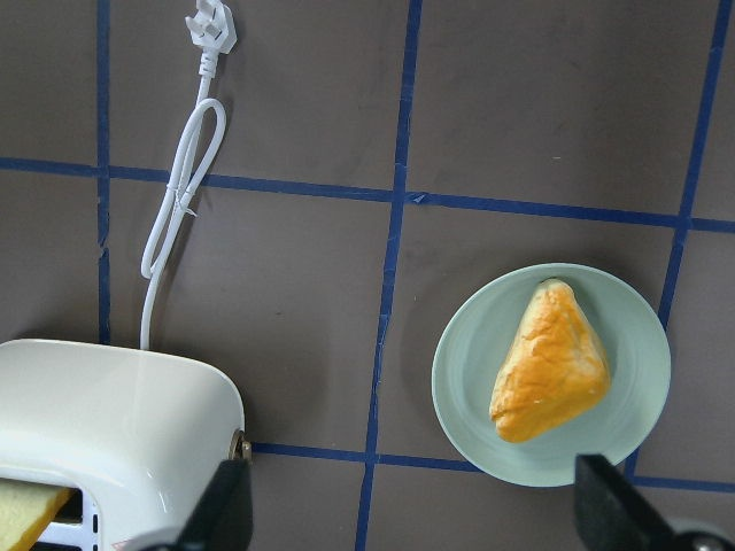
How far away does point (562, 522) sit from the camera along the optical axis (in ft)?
1.642

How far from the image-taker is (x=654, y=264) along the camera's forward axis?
0.449m

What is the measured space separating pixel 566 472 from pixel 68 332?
45.9 cm

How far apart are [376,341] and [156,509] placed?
21.3 centimetres

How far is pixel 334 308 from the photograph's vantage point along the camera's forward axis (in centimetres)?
46.2

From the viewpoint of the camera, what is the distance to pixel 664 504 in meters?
0.495

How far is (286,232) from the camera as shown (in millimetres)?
449

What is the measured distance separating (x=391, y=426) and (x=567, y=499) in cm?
18.1

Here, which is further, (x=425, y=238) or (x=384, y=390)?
(x=384, y=390)

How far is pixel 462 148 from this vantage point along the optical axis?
0.432m

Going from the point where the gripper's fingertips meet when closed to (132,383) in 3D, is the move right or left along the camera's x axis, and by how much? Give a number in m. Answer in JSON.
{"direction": "left", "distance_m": 0.194}

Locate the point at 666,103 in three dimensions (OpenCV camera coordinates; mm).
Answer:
(233, -134, 422)

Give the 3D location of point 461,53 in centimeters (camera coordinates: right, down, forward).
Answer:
(6.8, -17.2, 41.6)

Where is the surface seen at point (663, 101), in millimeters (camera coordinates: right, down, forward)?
(230, -136, 421)

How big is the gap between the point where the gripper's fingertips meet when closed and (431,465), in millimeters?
354

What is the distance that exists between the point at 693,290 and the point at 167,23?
48.5cm

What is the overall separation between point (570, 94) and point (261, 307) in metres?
0.310

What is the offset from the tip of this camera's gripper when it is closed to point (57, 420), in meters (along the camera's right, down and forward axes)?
(-0.215, 0.036, 0.182)

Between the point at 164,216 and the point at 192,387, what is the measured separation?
14.0 centimetres

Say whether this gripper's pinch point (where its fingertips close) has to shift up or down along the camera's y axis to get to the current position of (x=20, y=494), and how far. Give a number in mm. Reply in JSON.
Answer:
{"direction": "down", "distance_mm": 78}

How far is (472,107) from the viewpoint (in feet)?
1.395

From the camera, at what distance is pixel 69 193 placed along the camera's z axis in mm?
445

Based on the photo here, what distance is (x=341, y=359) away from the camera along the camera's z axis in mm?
472

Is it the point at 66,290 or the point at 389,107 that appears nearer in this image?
the point at 389,107

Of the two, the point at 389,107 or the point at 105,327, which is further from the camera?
the point at 105,327
